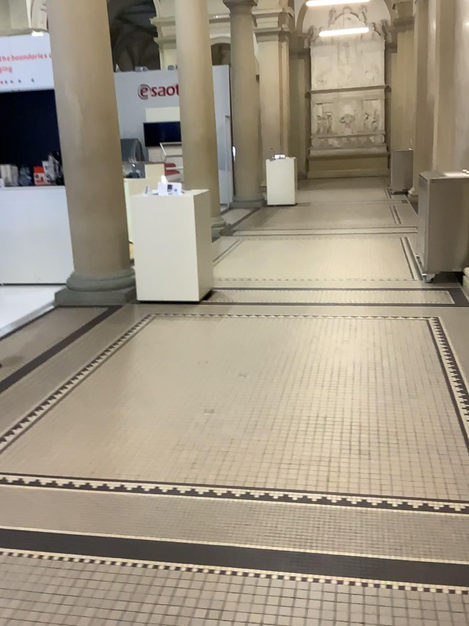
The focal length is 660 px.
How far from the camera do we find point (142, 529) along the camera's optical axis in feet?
8.61

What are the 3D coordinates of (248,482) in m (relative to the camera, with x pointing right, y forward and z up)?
(0.06, 2.93, -0.74)

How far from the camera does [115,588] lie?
7.50 feet

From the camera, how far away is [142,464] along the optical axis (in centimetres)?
315

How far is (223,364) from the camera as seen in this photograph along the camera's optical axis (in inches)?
173

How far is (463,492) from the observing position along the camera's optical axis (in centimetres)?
276

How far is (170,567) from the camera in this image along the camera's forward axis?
7.83 feet

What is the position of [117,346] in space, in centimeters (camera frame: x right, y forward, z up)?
(-85, 489, -24)

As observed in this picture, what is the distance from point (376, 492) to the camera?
280 cm

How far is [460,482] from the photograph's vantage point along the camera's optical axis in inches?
112

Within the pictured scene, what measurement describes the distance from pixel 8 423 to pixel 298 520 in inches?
71.0

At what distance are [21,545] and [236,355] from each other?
2250 mm

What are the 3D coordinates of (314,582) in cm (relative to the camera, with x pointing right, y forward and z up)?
(27, 227, -90)

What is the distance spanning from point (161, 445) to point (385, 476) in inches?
43.1

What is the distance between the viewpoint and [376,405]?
12.1 ft
